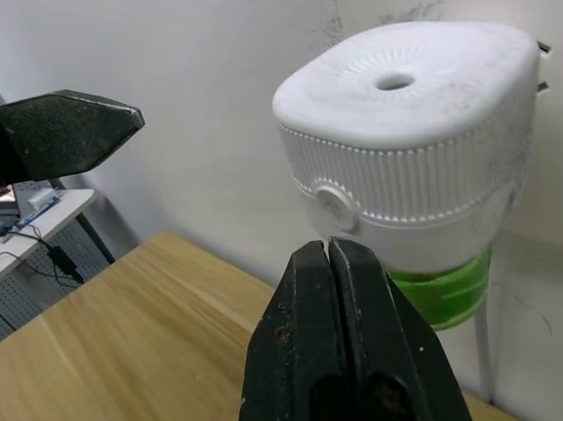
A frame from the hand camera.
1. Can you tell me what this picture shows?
It shows black gripper fingers in front of a white plastic device with a green translucent bottom, with a wood-grain surface and a pale wall behind.
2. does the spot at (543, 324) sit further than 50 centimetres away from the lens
No.
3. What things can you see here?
A white ribbed plastic device with a green see-through base, black gripper fingers, a wood-grain surface, a pale wall, and a white table with dark cables.
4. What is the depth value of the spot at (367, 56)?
Roughly 10.8 centimetres.
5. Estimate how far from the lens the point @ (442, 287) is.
Roughly 10.4 centimetres.
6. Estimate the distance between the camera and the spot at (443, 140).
Roughly 7.5 centimetres.
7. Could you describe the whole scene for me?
A white, rounded plastic device with a ribbed band and a green translucent lower part is on the right, beside a pale, scuffed wall. Black gripper fingers reach up from the bottom edge, and another dark, pointed piece juts in from the left. Below is a light wood-grain surface, with a white table and some dark cables in the background at the left.
